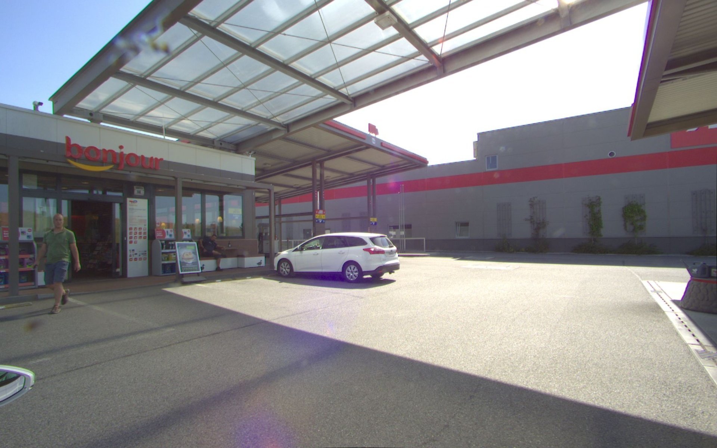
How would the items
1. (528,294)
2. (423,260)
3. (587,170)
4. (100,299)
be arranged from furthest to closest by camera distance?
(587,170) > (423,260) > (528,294) > (100,299)

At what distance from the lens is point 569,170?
2557 centimetres

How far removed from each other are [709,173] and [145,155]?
29.1 m

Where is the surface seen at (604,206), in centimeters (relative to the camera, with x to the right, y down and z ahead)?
(1633, -158, 2439)

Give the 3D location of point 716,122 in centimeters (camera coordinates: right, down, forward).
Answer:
(1070, -313, 1098)

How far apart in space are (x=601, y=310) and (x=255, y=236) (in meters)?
12.2

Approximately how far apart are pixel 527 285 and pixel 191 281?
32.0 ft

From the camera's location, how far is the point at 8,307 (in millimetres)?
7167

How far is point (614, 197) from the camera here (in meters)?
24.1

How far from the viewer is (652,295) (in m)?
9.28

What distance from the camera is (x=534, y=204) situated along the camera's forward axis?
26774 mm

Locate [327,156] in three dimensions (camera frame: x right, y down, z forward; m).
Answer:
(-1.82, -4.14, 21.28)

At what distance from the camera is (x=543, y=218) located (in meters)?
26.4

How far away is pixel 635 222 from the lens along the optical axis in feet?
76.6

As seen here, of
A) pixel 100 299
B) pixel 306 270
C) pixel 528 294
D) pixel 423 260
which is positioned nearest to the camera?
pixel 100 299

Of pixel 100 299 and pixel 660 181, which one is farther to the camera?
pixel 660 181

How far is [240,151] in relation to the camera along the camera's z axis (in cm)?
1470

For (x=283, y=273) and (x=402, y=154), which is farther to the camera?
(x=402, y=154)

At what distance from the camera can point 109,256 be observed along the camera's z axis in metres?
12.5

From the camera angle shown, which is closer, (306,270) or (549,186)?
(306,270)

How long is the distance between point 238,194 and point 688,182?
2575 cm

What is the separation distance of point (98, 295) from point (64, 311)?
5.45 feet

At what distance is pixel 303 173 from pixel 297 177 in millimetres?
771
